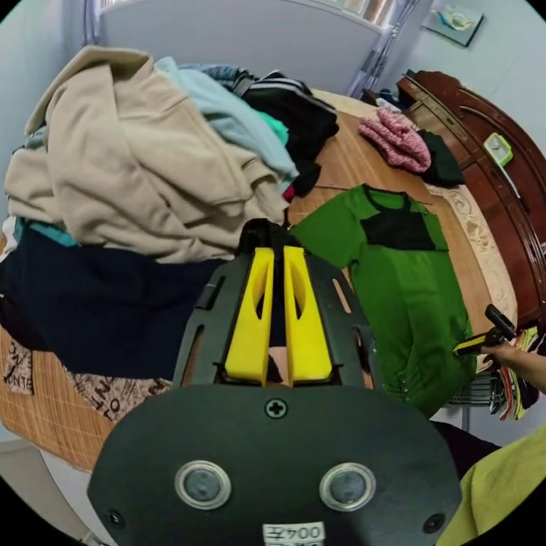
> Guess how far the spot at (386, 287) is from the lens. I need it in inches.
~19.2 in.
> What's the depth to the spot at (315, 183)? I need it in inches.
~20.8 in.
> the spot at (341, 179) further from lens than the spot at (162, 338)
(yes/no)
Yes.
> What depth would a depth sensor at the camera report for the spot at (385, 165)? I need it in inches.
~27.9 in.
